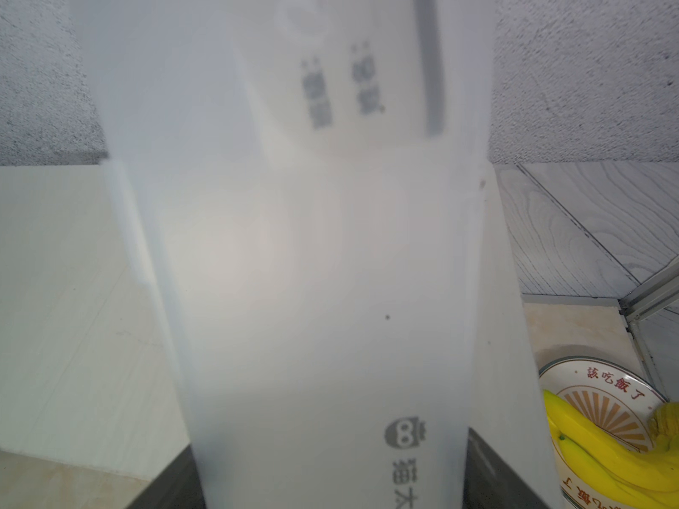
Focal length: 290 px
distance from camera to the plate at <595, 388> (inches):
15.9
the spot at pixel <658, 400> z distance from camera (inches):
15.0
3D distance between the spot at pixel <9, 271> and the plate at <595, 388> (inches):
25.7
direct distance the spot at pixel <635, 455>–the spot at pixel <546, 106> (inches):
14.7
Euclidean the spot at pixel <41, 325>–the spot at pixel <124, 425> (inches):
3.6
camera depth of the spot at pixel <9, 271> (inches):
7.7
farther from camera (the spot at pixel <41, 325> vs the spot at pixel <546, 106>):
spot at pixel <546, 106>
